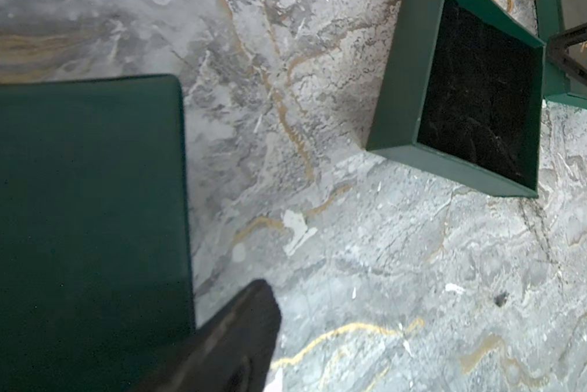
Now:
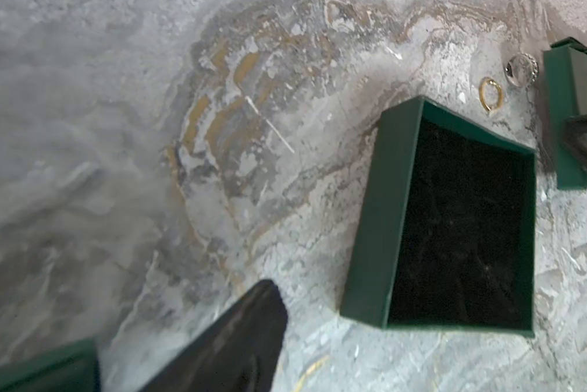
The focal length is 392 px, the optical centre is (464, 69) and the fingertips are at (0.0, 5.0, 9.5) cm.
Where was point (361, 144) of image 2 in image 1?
[386, 11]
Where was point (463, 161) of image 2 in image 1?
[479, 42]
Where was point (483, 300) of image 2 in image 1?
[492, 161]
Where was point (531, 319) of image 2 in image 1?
[535, 185]
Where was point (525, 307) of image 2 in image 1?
[529, 176]
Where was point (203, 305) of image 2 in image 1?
[249, 109]
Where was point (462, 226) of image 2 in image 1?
[476, 97]
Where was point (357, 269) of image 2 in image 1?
[382, 113]
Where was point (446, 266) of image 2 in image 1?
[462, 126]
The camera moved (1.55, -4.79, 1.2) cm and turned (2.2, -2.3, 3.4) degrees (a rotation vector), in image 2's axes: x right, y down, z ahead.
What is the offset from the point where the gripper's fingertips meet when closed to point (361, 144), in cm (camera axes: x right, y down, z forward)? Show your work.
In image 1: (386, 11)
Lens distortion: small, but non-square pixels can throw off triangulation
Depth by eye ≈ 17.7 cm
Right of the camera ≈ -4.6 cm
Down from the camera ≈ 3.1 cm
From the fingertips = (right, down, depth) - fingertips = (-4.6, 3.1, 17.7) - (0.0, 5.0, 9.5) = (-4.6, -1.9, 8.2) cm
Between the fingers? no
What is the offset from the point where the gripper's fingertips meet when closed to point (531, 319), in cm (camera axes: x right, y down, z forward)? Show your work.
In image 1: (535, 185)
Lens distortion: small
Without the rotation = (535, 185) rotated by (-2.2, 2.3, -3.4) degrees = (560, 198)
Shift in y = 198 - 319 = -121 px
Pixels from centre = 198 - 69 = 129 px
Depth = (focal length · move down - pixels from centre · move ahead) / shift = (392 · (-4.79) - 129 · 1.2) / (-121) = (-1877.68 - 154.8) / (-121) = -2032.48 / (-121) = 16.8 cm
Right of the camera ≈ 2.9 cm
Down from the camera ≈ 10.0 cm
From the fingertips = (right, down, depth) - fingertips = (2.9, 10.0, 16.8) - (0.0, 5.0, 9.5) = (2.9, 5.0, 7.3) cm
Between the fingers? no
